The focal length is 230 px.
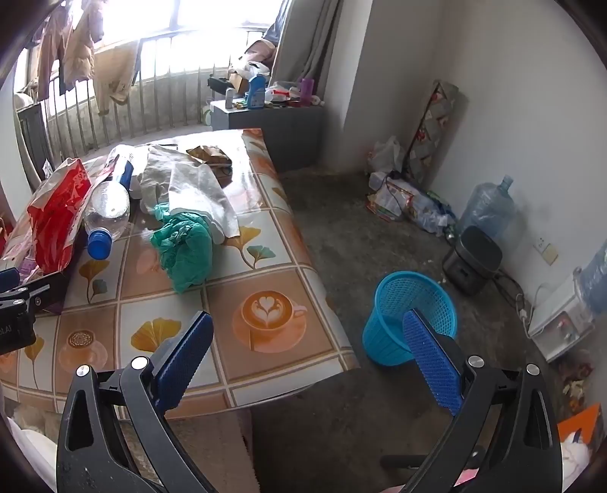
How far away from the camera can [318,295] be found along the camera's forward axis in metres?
0.221

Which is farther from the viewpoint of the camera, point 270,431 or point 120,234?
point 270,431

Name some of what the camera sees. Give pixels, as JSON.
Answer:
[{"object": "round blue mesh basket", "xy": [401, 303]}]

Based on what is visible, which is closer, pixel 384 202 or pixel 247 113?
pixel 247 113

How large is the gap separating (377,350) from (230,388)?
1.751 feet

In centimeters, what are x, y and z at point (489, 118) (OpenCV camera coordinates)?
(101.4, -74.3, 87.2)

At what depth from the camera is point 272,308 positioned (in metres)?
0.198

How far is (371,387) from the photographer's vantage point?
1.885 feet

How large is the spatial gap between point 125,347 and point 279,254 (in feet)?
0.601

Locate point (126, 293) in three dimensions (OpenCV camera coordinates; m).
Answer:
(-0.186, 0.045, 0.176)

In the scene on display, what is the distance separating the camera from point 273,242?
0.255m

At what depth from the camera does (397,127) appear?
132.3 centimetres

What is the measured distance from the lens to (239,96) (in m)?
1.329

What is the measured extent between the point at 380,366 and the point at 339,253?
18.61 inches

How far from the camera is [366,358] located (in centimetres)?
63.9

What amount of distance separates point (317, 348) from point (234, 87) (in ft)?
6.028

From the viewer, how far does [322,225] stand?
40.95 inches

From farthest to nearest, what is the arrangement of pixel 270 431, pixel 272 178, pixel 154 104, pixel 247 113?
pixel 154 104 → pixel 247 113 → pixel 270 431 → pixel 272 178
